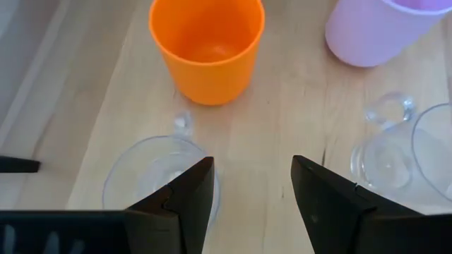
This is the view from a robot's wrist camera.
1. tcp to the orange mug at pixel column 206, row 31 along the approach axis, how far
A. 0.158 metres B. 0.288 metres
A.
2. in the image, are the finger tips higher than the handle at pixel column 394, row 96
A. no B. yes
A.
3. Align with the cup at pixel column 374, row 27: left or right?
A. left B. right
B.
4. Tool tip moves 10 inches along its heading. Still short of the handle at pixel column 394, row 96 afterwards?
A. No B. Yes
A.
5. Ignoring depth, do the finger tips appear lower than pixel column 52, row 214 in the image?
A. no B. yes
A.
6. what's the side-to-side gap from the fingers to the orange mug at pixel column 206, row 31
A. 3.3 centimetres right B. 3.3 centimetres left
B.
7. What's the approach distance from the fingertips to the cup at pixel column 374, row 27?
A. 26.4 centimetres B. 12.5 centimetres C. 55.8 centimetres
B.
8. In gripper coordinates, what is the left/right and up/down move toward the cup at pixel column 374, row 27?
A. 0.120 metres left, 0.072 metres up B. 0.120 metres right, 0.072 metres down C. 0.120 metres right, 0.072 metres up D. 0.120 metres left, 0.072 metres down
C.
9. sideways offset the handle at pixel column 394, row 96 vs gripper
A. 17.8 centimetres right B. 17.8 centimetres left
A.
